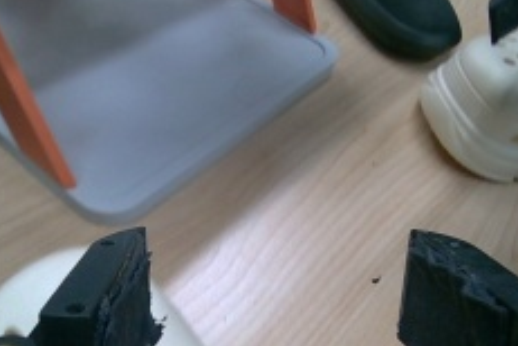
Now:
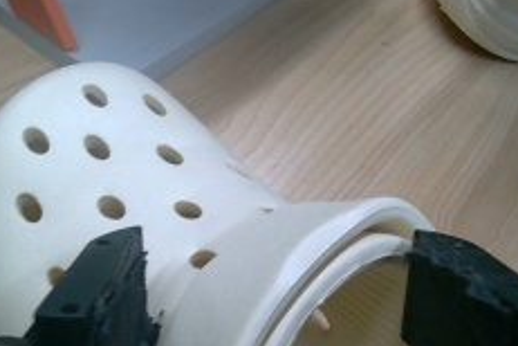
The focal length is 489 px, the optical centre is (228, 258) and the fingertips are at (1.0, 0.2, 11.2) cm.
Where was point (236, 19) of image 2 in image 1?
[231, 144]
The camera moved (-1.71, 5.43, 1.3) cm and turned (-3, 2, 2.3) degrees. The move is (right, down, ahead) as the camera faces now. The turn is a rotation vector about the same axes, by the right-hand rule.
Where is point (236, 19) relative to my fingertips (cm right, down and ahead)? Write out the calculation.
Same point in image 1: (231, 144)
Lens distortion: small
Without the rotation = (231, 144) rotated by (3, -2, -2.3) degrees = (209, 117)
Disparity in y = 117 − 19 = 98 px
Pixels from centre = 117 − 258 = -141 px
Depth = (focal length × move down − pixels from centre × move ahead) / disparity = (489 × 5.43 − (-141) × 1.3) / 98 = (2655.27 − (-183.3)) / 98 = 2838.57 / 98 = 29.0 cm
Right of the camera = (x − centre x) × depth / focal length = (236 − 228) × 29.0 / 489 = 0.5 cm
Down from the camera = (y − centre y) × depth / focal length = (19 − 258) × 29.0 / 489 = -14.2 cm
From the fingertips = (right, down, depth) − fingertips = (0.5, -14.2, 29.0) − (1.0, 0.2, 11.2) = (-0.5, -14.4, 17.8) cm
If I closed now, would that point be between the fingertips? no
